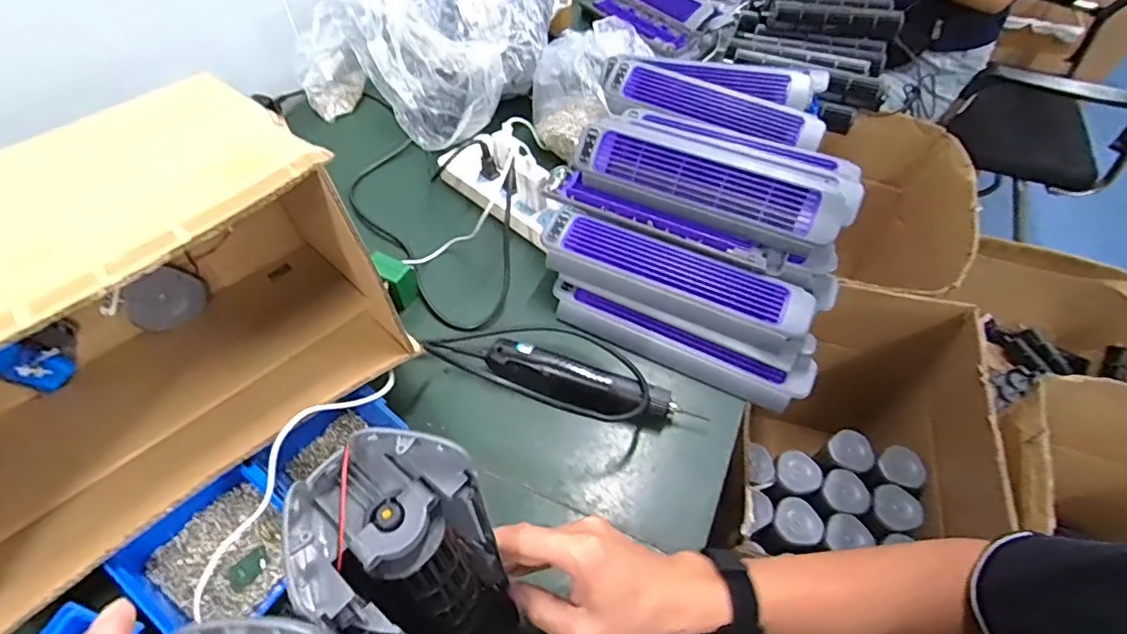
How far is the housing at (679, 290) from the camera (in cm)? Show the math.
Edge pixels: (542, 230), (810, 328)
Physical size parallel to the image plane ≈ 32.1 cm
Apparent size = √((810 − 542)² + (328 − 230)²) = 285 px
Focal length ≈ 560 px
Depth = focal length × physical size ÷ apparent size = 560 × 32.1 ÷ 285 = 63.1 cm
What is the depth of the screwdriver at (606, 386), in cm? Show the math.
Edge pixels: (490, 346), (702, 417)
Physical size parallel to the image plane ≈ 23.5 cm
Apparent size = √((702 − 490)² + (417 − 346)²) = 224 px
Depth = focal length × physical size ÷ apparent size = 560 × 23.5 ÷ 224 = 58.8 cm
